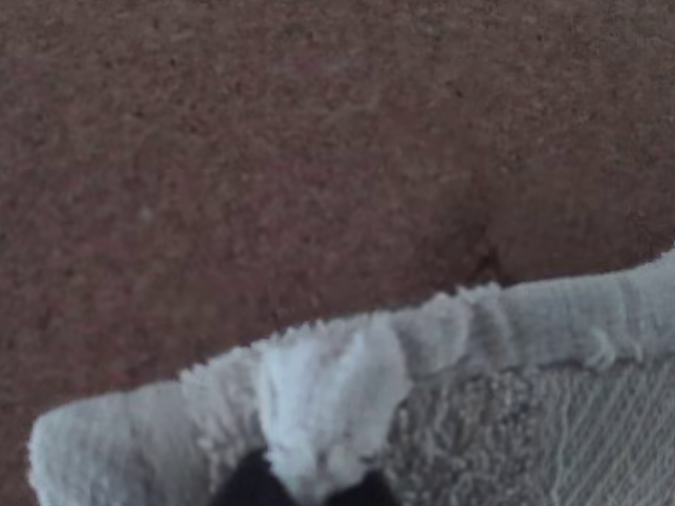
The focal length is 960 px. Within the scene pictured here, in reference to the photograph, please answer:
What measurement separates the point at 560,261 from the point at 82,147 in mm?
73

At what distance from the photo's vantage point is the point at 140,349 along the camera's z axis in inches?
5.12

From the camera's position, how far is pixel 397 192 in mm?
139

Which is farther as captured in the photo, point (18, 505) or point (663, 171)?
point (663, 171)

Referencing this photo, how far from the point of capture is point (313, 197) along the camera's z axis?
0.450ft

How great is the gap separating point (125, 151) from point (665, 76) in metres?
0.088

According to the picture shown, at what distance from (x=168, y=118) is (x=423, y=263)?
4.3 centimetres

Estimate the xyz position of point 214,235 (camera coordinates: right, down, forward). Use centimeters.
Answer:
(-1.7, -0.2, 13.4)

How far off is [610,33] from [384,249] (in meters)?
0.054

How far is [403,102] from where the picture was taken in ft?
0.464

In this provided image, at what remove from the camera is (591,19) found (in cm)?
14.8

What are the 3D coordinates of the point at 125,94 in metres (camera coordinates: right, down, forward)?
(-0.031, -0.024, 0.136)

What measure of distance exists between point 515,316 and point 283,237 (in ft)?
0.133

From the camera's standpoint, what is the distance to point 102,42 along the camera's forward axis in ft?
0.451

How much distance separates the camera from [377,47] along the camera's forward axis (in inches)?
5.61

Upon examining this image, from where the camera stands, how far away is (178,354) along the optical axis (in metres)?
0.131

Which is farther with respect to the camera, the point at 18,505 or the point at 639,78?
the point at 639,78

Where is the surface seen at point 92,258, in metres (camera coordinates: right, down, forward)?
(-0.035, 0.001, 0.132)

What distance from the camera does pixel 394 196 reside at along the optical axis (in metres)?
0.139

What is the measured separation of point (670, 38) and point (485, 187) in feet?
0.148
